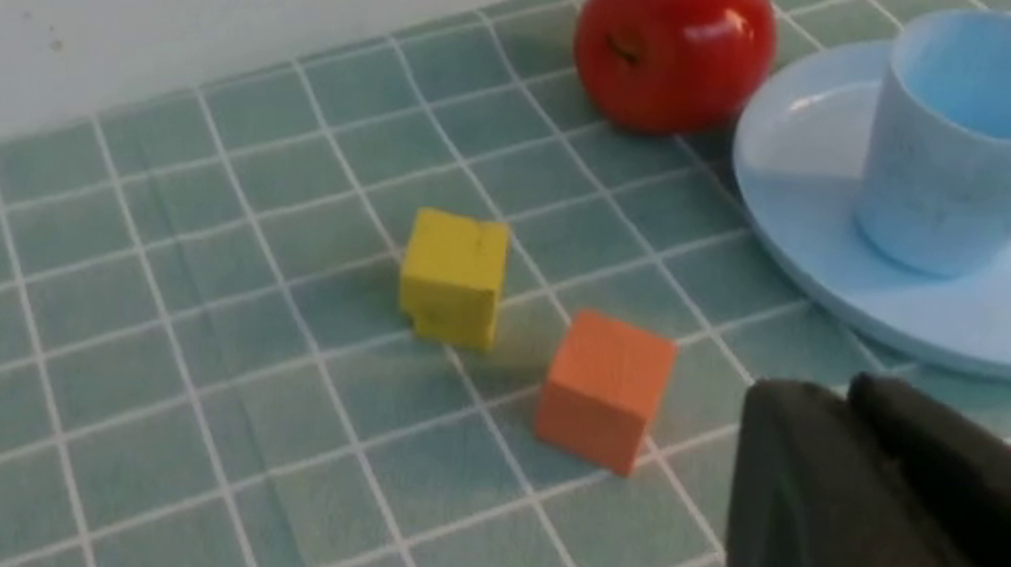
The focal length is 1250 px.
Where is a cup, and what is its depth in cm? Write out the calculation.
Location: (935, 192)
Edges: (933, 13), (933, 275)
Span in pixels = 275 - 13 = 262 px
Physical span ≈ 10.6 cm
Distance = focal length · physical span / span in pixels = 1250 · 10.6 / 262 = 50.6 cm
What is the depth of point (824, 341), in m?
0.503
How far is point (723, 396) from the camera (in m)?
0.484
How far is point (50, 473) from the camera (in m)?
0.458
